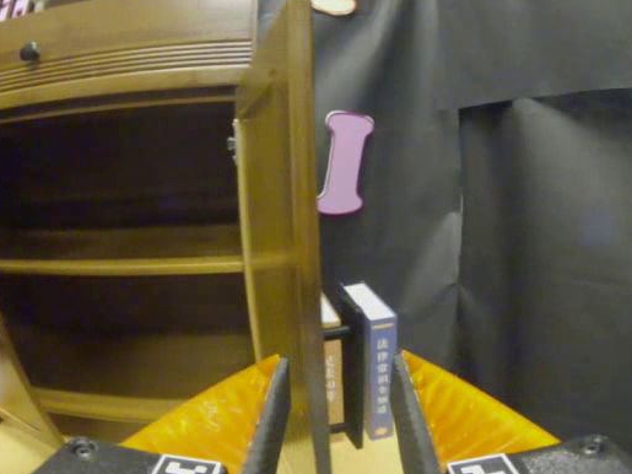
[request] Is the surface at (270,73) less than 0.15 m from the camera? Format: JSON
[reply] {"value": false}
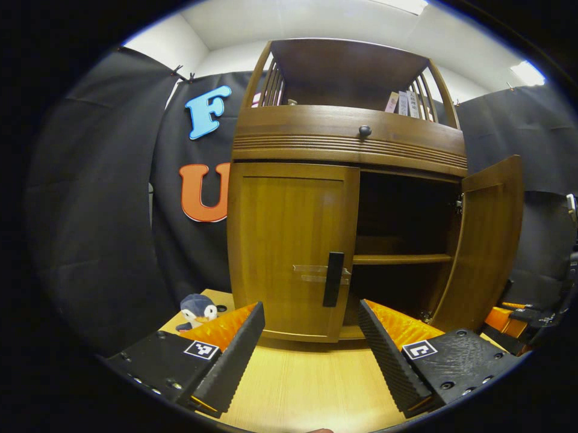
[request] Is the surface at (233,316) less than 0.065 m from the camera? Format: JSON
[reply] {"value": false}
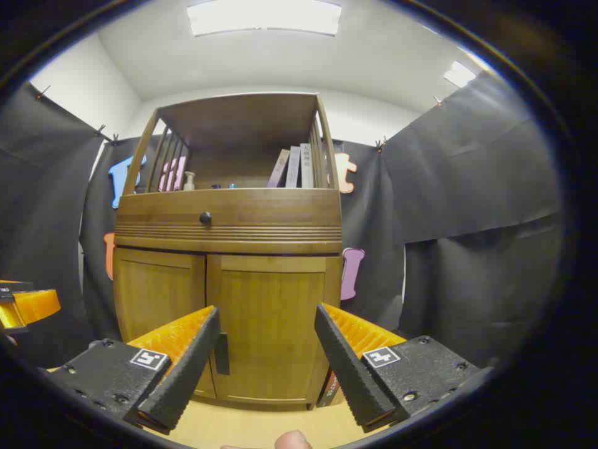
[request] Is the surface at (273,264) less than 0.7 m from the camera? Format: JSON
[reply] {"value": true}
